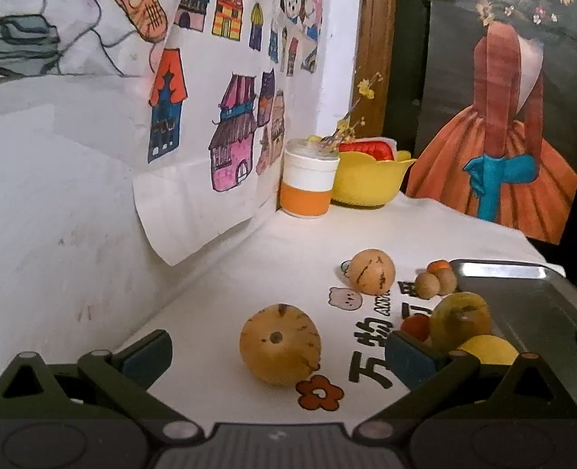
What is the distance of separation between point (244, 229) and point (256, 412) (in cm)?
24.3

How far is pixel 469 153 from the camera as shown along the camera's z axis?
828 mm

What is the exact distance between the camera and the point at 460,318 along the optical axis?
19.4 cm

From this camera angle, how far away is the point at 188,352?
0.677 feet

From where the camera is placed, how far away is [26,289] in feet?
0.407

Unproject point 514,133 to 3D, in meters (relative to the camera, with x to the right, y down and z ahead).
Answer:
(0.649, -0.299, 0.770)

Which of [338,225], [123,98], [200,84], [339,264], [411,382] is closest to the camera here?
[411,382]

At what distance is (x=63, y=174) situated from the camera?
5.43 inches

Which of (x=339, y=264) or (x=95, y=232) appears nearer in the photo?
(x=95, y=232)

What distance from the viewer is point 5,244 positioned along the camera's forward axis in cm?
10.9

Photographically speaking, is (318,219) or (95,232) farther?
(318,219)

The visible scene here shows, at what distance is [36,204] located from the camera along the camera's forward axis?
0.125 m

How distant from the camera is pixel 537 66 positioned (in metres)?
0.678

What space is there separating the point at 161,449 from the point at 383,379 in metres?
0.189

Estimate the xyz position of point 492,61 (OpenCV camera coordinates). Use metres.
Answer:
(0.572, -0.492, 0.716)

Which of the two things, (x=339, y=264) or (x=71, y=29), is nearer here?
(x=71, y=29)

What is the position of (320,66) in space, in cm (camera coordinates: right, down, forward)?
(6.4, -33.6, 60.6)

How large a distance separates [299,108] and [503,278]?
40.7cm

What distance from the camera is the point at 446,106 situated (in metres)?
0.799

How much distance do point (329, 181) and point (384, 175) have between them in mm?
108

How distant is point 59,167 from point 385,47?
679 mm

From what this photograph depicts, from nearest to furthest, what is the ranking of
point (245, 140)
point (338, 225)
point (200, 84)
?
point (200, 84)
point (245, 140)
point (338, 225)

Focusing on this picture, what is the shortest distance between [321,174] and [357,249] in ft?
0.400
